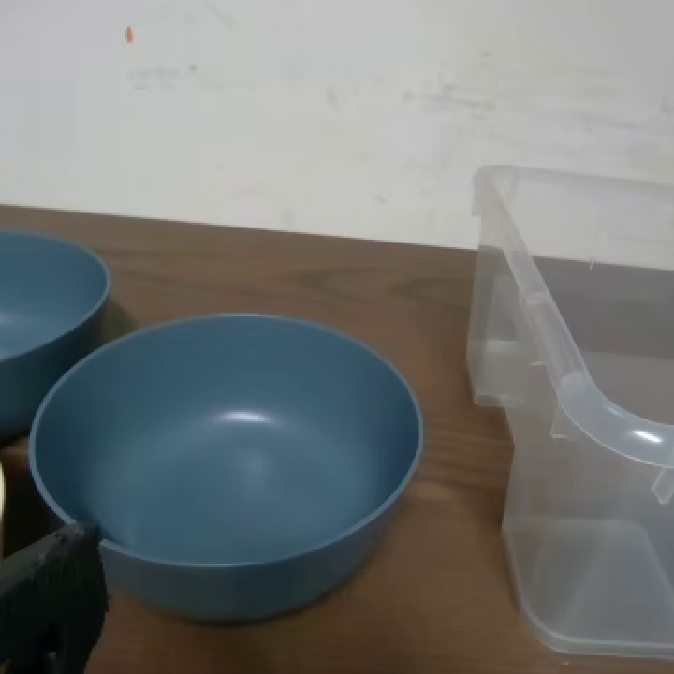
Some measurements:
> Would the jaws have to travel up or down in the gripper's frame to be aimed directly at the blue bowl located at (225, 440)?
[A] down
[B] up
[A] down
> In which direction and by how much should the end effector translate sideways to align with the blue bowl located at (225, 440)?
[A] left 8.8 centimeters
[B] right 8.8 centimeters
[A] left 8.8 centimeters
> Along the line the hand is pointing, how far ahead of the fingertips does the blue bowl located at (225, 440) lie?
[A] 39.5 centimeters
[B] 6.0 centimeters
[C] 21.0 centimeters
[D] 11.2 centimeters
[C] 21.0 centimeters
